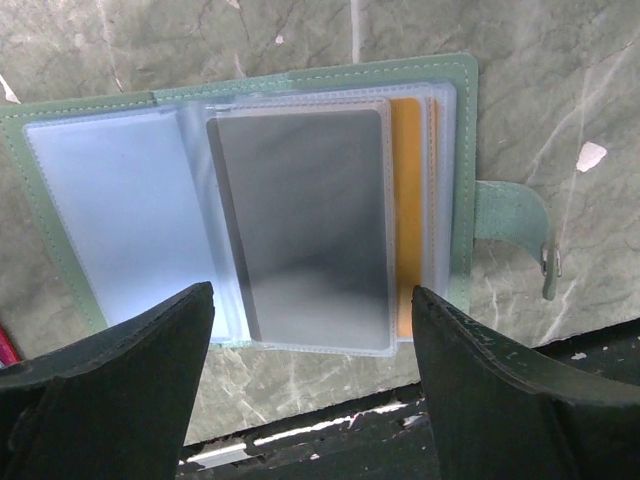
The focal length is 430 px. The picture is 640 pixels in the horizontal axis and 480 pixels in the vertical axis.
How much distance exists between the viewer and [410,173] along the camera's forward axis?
0.428 feet

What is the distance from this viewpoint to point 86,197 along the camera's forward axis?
15.0 centimetres

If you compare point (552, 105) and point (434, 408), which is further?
point (552, 105)

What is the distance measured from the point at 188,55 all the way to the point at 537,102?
0.113 m

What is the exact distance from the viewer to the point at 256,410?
205 millimetres

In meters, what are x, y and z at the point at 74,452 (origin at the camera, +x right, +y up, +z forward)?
(-0.040, -0.034, 0.070)

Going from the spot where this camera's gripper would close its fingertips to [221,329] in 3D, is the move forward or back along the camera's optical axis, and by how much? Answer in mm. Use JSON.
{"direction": "forward", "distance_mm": 23}

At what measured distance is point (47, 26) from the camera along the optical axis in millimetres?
139

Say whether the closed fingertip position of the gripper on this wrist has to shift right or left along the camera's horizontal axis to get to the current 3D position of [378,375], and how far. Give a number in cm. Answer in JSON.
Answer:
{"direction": "right", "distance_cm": 2.9}

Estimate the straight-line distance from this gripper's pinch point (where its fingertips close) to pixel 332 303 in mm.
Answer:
9

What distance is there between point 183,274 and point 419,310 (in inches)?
3.45

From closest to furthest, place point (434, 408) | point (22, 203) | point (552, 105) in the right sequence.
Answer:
point (434, 408)
point (552, 105)
point (22, 203)

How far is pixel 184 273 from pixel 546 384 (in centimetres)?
12.9

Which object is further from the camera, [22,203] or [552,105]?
[22,203]

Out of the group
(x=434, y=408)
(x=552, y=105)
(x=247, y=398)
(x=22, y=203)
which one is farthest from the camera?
(x=247, y=398)

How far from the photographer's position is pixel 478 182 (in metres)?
0.148

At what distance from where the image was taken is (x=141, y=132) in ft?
0.454

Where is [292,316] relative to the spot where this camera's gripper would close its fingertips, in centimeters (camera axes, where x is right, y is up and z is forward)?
(-0.7, -1.0, 0.9)

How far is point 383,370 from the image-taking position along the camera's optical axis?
0.188 m

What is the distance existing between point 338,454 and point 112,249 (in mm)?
143

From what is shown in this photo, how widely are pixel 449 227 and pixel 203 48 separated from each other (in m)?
0.099

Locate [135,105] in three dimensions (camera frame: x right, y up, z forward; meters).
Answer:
(-0.059, 0.043, 0.139)

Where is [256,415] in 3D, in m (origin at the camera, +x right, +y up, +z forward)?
(-0.030, -0.084, 0.206)

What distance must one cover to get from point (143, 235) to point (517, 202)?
0.134 meters

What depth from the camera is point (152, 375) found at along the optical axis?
3.91 inches

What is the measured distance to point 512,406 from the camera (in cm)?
6.7

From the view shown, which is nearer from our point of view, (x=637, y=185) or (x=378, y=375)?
(x=637, y=185)
